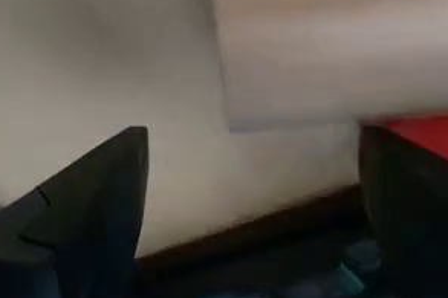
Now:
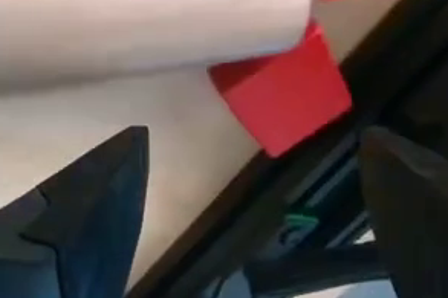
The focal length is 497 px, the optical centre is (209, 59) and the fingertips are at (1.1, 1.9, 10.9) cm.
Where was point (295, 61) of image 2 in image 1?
out of view
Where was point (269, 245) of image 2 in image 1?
[303, 286]
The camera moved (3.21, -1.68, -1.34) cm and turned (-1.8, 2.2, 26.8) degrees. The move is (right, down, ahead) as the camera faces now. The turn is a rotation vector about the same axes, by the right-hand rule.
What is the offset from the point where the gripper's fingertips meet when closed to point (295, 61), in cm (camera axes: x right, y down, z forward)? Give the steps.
In image 1: out of view, so can't triangulate
Estimated depth ≈ 13.6 cm
Right of the camera = (x - centre x) × depth / focal length = (295 - 209) × 13.6 / 497 = 2.4 cm
Down from the camera = (y - centre y) × depth / focal length = (61 - 59) × 13.6 / 497 = 0.1 cm
Offset = (right, down, depth) - fingertips = (2.4, 0.1, 13.6) - (1.1, 1.9, 10.9) = (1.3, -1.8, 2.7) cm
Is that point where the fingertips would close? no
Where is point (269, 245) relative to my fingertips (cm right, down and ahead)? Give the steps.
In image 1: (303, 286)
Lens distortion: small
Without the rotation = (303, 286) rotated by (1.8, -2.2, -26.8) degrees = (369, 205)
Parallax in x = 369 - 269 = 100 px
Pixels from centre = 369 - 209 = 160 px
Depth = (focal length × move right - pixels from centre × move ahead) / parallax = (497 × 3.21 - 160 × (-1.34)) / 100 = (1595.37 - (-214.4)) / 100 = 1809.77 / 100 = 18.1 cm
Right of the camera = (x - centre x) × depth / focal length = (269 - 209) × 18.1 / 497 = 2.2 cm
Down from the camera = (y - centre y) × depth / focal length = (245 - 59) × 18.1 / 497 = 6.8 cm
Offset = (right, down, depth) - fingertips = (2.2, 6.8, 18.1) - (1.1, 1.9, 10.9) = (1.1, 4.9, 7.2) cm
Is that point where the fingertips would close? no
